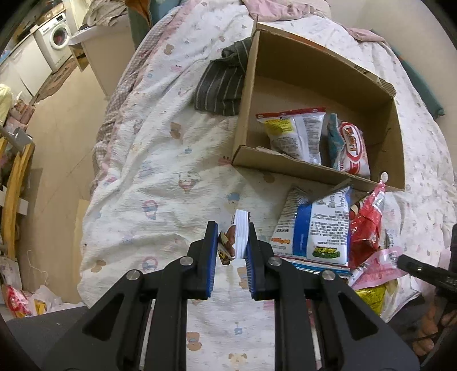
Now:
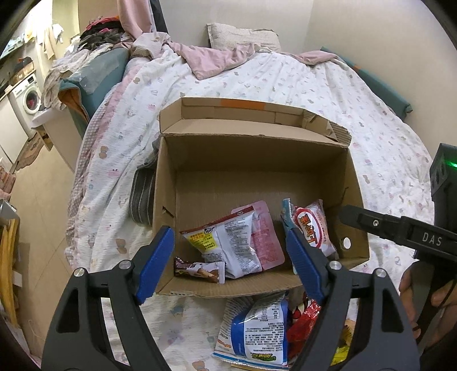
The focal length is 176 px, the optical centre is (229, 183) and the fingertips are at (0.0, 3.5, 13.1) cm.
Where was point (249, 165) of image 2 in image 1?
[315, 86]
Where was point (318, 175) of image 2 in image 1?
[365, 117]
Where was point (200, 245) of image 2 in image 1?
[277, 128]
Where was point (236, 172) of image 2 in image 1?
[302, 89]
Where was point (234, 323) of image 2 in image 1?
[300, 209]
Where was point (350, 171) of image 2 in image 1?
[393, 116]
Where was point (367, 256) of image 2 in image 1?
[402, 188]
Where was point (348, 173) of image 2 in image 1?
[392, 117]
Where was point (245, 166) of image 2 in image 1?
[311, 85]
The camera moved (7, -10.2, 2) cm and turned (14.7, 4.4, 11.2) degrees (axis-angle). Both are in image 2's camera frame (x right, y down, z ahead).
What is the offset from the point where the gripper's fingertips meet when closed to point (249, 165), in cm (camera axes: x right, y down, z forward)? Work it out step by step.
Same point in image 1: (315, 86)
Lens distortion: too large to triangulate
Depth by eye ≈ 29.0 cm
Right of the camera = (x − centre x) × depth ÷ focal length = (249 − 229) × 29.0 ÷ 176 = 3.3 cm
Down from the camera = (y − centre y) × depth ÷ focal length = (165 − 183) × 29.0 ÷ 176 = -3.0 cm
From the fingertips = (right, down, depth) − fingertips = (3.3, -3.0, 29.0) − (0.0, 3.5, 13.1) = (3.3, -6.5, 15.9) cm
Between the fingers? no
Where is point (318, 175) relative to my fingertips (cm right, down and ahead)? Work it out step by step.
Same point in image 1: (365, 117)
Lens distortion: too large to triangulate
Depth by eye ≈ 31.6 cm
Right of the camera ≈ 17.4 cm
Down from the camera ≈ -1.5 cm
From the fingertips = (right, down, depth) − fingertips = (17.4, -1.5, 31.6) − (0.0, 3.5, 13.1) = (17.4, -5.0, 18.5) cm
Between the fingers? no
